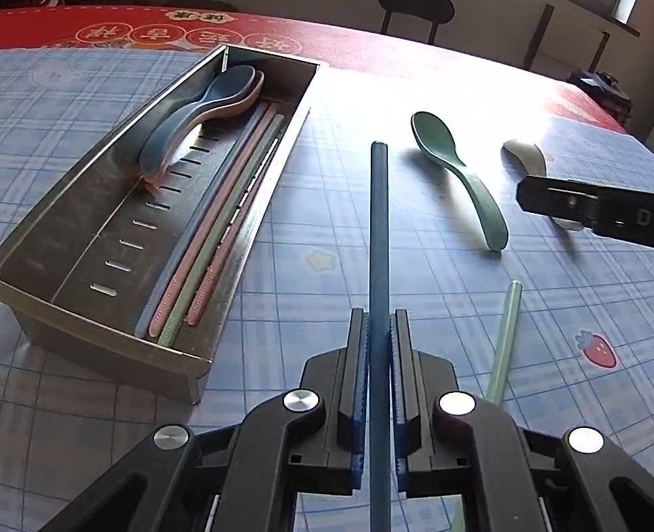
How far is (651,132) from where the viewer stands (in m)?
1.478

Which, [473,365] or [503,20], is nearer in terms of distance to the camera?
[473,365]

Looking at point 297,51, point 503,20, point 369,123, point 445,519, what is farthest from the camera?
point 503,20

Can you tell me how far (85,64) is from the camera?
0.335m

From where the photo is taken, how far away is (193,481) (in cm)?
7.0

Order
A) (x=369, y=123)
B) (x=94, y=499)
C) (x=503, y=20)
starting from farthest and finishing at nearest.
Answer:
1. (x=503, y=20)
2. (x=369, y=123)
3. (x=94, y=499)

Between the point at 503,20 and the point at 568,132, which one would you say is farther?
the point at 503,20

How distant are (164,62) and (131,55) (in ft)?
0.144

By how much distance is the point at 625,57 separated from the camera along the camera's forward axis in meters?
1.342

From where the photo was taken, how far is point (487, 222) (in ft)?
0.824

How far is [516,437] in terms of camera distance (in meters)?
0.069

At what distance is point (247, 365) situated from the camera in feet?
0.554

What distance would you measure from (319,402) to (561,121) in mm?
561

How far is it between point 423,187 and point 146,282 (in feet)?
0.644

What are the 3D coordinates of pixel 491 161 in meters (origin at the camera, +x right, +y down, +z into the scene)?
(0.145, -0.091, 0.346)

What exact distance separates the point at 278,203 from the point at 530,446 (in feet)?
0.654

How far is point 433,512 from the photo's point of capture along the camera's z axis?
135mm

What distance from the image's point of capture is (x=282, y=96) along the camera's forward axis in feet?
1.088

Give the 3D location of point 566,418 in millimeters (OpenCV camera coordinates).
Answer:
(112, 78, 171)

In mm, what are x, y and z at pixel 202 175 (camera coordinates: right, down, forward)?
(-78, -54, 248)

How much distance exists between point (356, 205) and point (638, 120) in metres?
2.111

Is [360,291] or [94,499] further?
[360,291]

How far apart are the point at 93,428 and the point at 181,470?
9.5 centimetres
